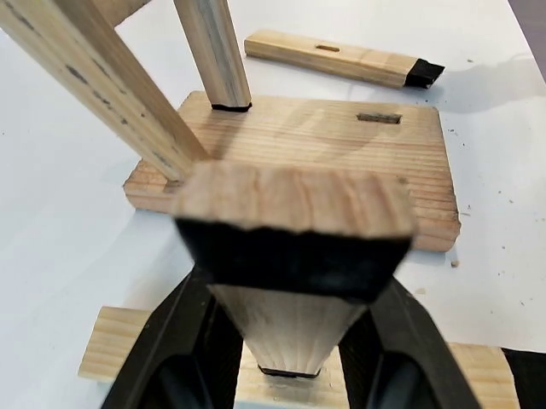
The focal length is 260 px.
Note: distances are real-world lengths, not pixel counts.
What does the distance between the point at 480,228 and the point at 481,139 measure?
104 millimetres

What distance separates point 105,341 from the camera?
13.5cm

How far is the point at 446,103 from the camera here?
0.870 ft

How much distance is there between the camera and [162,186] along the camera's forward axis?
0.185 m

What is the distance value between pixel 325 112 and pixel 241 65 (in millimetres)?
83

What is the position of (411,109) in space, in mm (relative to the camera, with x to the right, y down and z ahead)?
(114, -96, 224)

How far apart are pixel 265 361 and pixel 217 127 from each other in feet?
0.630

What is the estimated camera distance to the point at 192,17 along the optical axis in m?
0.188

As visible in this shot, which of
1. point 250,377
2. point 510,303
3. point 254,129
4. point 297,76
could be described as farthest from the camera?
point 297,76

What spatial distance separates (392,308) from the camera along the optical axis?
0.207ft

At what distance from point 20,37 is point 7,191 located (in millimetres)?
185

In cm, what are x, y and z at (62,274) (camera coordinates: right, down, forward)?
(-14.4, 3.6, 17.2)

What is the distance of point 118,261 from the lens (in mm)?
177

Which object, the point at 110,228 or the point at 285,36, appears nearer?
the point at 110,228

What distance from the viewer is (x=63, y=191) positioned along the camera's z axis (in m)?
0.214

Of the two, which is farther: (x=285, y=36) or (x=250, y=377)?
(x=285, y=36)

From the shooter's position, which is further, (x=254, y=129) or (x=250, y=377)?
(x=254, y=129)

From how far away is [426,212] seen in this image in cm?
16.2

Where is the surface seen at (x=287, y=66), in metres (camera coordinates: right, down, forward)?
(0.010, -0.189, 0.315)

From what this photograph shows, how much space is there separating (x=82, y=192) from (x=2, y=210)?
6.1 centimetres

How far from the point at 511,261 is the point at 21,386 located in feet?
0.979

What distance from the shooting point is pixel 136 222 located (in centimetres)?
19.5

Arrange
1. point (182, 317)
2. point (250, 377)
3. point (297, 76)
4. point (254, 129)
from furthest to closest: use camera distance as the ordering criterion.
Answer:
point (297, 76) → point (254, 129) → point (250, 377) → point (182, 317)
